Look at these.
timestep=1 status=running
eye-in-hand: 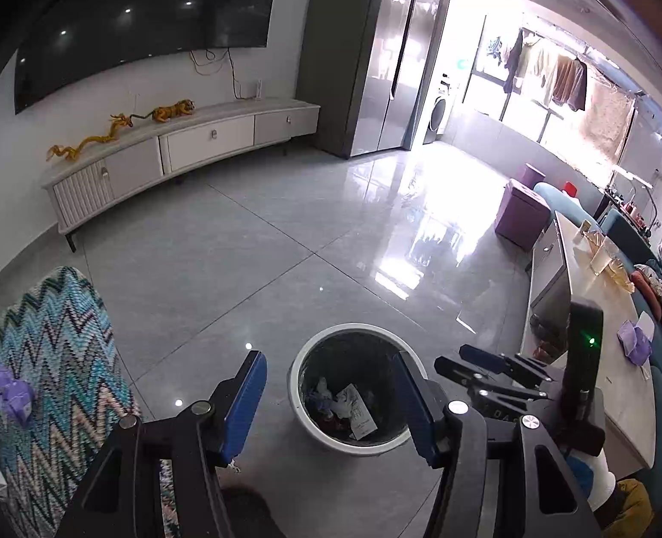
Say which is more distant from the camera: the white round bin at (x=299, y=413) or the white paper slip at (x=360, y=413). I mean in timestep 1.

The more distant is the white paper slip.

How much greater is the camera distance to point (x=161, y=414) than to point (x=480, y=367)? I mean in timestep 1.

It's 270 millimeters farther away.

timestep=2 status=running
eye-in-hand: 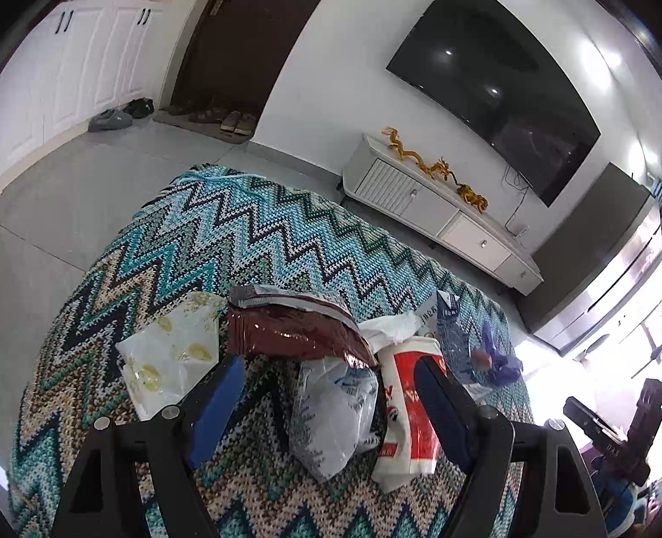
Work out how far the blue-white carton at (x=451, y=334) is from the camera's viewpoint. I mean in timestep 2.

That's 233 millimeters.

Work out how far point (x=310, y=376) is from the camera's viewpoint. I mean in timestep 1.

491 millimeters.

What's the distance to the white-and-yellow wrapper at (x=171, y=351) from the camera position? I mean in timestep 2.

About 116 millimeters.

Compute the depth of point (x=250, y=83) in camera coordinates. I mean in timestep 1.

1416 millimeters, roughly.

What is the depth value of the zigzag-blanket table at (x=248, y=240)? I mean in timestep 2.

Around 250 millimeters.

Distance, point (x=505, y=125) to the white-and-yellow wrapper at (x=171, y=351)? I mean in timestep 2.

It's about 1822 millimeters.

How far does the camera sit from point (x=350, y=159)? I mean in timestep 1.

Somewhere near 1887 millimeters.

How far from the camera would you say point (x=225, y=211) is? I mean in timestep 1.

Close to 1159 millimeters.

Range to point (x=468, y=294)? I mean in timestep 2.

Maybe 394 millimeters.

